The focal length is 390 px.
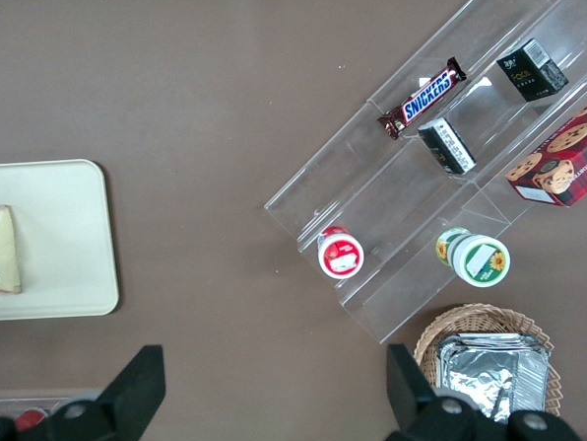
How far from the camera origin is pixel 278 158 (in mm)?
612

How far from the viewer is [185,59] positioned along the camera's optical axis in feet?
1.941

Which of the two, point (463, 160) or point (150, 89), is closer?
point (463, 160)

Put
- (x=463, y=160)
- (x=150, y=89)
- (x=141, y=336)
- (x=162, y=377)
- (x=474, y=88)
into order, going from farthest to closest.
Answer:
(x=141, y=336), (x=150, y=89), (x=474, y=88), (x=463, y=160), (x=162, y=377)

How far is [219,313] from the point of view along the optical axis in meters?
0.657

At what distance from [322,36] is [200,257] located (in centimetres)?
39.3

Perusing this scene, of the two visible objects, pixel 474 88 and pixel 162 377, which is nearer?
pixel 162 377

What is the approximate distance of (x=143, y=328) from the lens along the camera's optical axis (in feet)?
2.181

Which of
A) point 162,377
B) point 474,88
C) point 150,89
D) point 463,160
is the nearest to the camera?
point 162,377

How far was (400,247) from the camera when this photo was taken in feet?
1.990

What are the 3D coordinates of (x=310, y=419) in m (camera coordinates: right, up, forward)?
(0.030, -0.342, 0.681)

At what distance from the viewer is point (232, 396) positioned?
0.679 meters

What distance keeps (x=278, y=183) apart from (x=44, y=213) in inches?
14.87

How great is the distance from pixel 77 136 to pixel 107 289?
9.77 inches

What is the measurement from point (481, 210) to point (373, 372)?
322 mm

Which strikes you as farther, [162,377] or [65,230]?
[65,230]

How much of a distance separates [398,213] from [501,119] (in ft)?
0.681

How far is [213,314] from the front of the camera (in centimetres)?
65.8

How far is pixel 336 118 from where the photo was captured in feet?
1.963

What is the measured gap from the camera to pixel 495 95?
1.903ft

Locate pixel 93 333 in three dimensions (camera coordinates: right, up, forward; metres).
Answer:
(-0.336, -0.190, 0.672)

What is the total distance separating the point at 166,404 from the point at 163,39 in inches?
23.35

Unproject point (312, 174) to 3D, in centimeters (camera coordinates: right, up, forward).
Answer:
(3.0, 7.3, 61.2)
